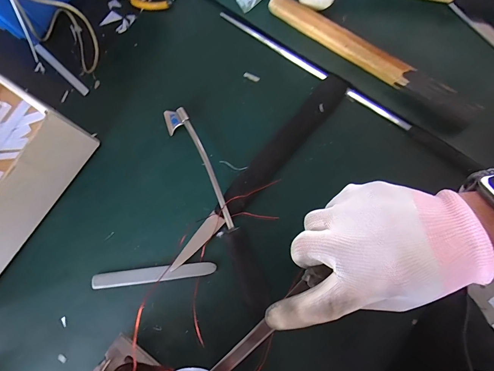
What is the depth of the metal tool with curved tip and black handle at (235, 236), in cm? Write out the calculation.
Edges: (173, 110), (265, 310)
Physical size across the view ≈ 23.2 cm
Apparent size = √((265 − 173)² + (310 − 110)²) = 220 px
Focal length ≈ 300 px
Distance = focal length × physical size / apparent size = 300 × 23.2 / 220 = 31.6 cm
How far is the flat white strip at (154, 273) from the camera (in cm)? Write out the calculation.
Edges: (91, 282), (217, 267)
Physical size across the view ≈ 13.2 cm
Apparent size = √((217 − 91)² + (282 − 267)²) = 127 px
Distance = focal length × physical size / apparent size = 300 × 13.2 / 127 = 31.2 cm
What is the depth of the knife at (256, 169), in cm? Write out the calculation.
Edges: (342, 79), (174, 269)
Physical size across the view ≈ 27.1 cm
Apparent size = √((342 − 174)² + (269 − 79)²) = 254 px
Distance = focal length × physical size / apparent size = 300 × 27.1 / 254 = 32.0 cm
